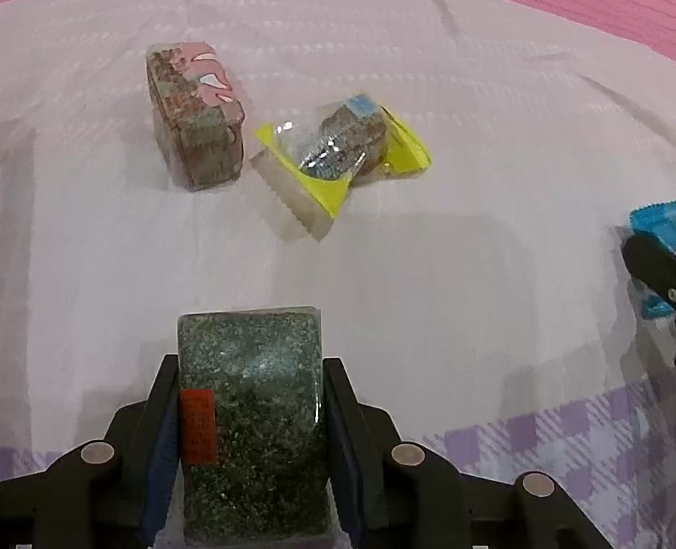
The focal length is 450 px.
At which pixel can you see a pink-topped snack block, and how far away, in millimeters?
(194, 124), 127 millimeters

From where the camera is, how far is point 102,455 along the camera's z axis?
0.070 metres

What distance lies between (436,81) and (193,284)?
14.4 cm

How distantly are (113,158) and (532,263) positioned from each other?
0.169 meters

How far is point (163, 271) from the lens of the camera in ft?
0.458

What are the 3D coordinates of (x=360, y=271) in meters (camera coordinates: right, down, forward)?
(0.008, -0.001, 0.153)

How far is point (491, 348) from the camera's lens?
0.152 m

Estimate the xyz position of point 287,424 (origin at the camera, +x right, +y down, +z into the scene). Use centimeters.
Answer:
(-1.1, 3.4, 9.8)

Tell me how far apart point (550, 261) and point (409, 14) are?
149 mm

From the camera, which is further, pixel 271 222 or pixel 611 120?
pixel 611 120

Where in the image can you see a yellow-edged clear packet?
[343, 157]

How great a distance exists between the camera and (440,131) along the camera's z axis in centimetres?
18.3

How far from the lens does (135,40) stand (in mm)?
175

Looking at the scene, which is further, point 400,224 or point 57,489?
point 400,224

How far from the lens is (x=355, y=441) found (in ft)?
0.280

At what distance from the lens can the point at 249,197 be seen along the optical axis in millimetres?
155

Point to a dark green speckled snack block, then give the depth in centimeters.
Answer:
(253, 415), 9.8 centimeters

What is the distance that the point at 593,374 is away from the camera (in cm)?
15.6

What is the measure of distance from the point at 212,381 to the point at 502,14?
0.873 ft
